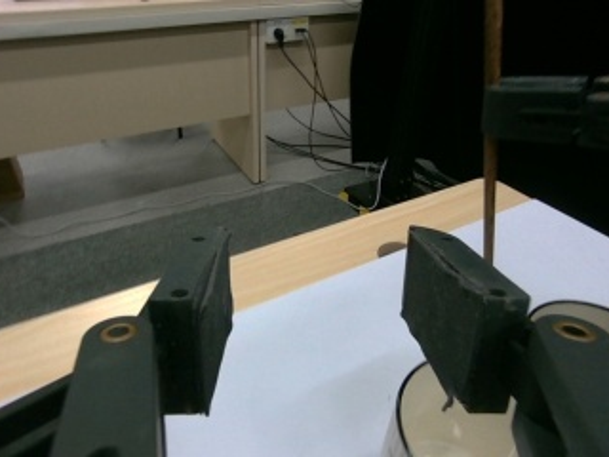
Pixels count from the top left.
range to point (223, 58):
1.47 meters
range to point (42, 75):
1.20 meters
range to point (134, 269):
1.37 meters
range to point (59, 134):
1.32 meters
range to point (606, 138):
0.17 meters
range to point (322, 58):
1.66 meters
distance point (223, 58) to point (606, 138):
1.49 meters
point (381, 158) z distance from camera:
1.73 meters
